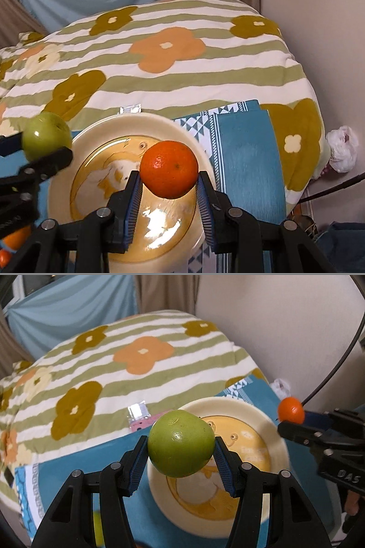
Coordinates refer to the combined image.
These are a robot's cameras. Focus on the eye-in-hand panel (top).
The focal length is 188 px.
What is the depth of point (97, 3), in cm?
110.5
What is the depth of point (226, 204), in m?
0.082
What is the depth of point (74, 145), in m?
0.227
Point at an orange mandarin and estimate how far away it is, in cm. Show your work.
Location: (170, 168)
Edges: (146, 187), (192, 151)
Size in pixels = √((192 - 146)² + (187 - 151)²) = 58 px
Physical size ≈ 3.4 cm
Depth = focal length · physical size / size in pixels = 188 · 3.4 / 58 = 11.0 cm
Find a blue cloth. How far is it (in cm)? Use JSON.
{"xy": [246, 165], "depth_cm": 20.4}
